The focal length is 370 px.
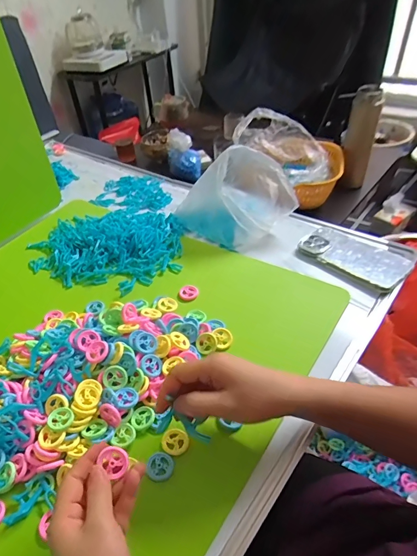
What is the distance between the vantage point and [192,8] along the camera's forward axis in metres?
1.830

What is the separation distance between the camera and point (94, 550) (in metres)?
0.246

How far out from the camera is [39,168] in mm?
698

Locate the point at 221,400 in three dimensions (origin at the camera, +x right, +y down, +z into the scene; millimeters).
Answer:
(11, 115, 336)

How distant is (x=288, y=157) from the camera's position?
0.978m

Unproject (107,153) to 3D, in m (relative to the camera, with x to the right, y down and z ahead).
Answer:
(-0.376, -0.444, 1.379)

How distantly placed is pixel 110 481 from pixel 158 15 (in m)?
2.047

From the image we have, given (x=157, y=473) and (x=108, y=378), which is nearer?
(x=157, y=473)

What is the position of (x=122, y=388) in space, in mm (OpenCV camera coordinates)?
(-104, 135, 426)

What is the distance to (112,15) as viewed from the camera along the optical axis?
1.593m

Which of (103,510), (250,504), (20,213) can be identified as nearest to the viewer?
(103,510)

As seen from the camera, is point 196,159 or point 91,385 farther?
point 196,159

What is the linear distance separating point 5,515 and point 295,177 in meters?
0.780

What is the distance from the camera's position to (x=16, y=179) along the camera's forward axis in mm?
694

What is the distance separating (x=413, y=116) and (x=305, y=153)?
845mm

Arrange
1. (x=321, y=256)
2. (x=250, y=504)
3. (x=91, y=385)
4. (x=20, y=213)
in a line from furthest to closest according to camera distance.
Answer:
(x=20, y=213), (x=321, y=256), (x=91, y=385), (x=250, y=504)

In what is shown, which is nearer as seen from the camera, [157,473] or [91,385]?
[157,473]

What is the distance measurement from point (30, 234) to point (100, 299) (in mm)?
228

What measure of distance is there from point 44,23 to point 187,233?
1277 mm

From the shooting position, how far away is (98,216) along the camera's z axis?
73.2 cm

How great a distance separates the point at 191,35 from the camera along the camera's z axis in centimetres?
186.4

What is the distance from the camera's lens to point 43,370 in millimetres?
432

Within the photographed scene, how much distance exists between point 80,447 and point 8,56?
0.590 meters
